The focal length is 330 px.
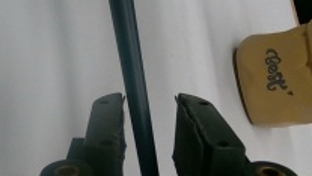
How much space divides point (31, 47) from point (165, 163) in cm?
9.6

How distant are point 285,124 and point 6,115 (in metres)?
0.220

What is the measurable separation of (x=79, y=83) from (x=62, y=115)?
0.063 feet

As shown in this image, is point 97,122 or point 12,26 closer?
point 97,122

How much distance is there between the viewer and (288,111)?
25.8cm

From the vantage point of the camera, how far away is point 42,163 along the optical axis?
12.7 centimetres

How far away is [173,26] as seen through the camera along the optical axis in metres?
0.231

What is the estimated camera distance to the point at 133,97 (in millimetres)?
86

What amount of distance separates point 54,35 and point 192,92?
0.107 m

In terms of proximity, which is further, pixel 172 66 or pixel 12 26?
pixel 172 66

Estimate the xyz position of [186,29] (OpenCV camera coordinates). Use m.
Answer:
(0.021, -0.042, 0.243)

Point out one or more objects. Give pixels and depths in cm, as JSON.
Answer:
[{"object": "yellow bear cup", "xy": [303, 68], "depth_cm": 24.5}]

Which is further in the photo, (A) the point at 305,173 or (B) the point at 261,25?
(B) the point at 261,25

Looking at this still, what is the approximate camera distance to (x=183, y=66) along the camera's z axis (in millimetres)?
226

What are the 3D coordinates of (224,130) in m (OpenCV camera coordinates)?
(0.017, 0.011, 0.083)

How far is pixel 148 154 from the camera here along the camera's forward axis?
88 millimetres

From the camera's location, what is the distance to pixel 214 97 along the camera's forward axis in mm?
247

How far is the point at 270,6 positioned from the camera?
16.05 inches
